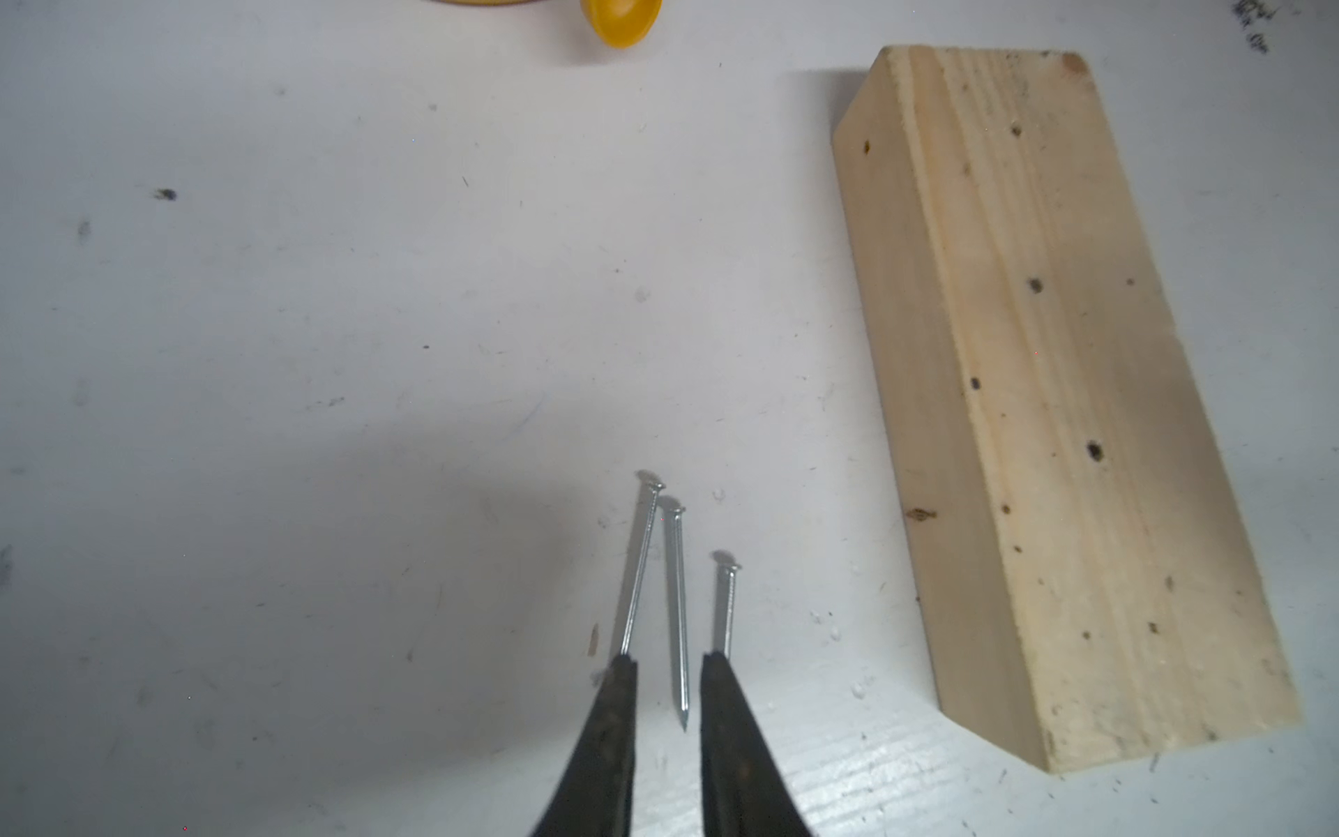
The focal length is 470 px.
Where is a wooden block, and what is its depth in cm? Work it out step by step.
Location: (1099, 626)
Endpoints: (981, 50), (1130, 757)
Span in the image = √((1130 - 981)² + (757 - 50)²) = 723 px
Real span ≈ 20.0 cm
Distance from the camera = focal length × real span / span in the image = 470 × 20.0 / 723 = 13.0 cm
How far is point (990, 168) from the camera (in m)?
0.150
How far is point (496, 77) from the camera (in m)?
0.180
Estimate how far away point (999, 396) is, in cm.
13.2
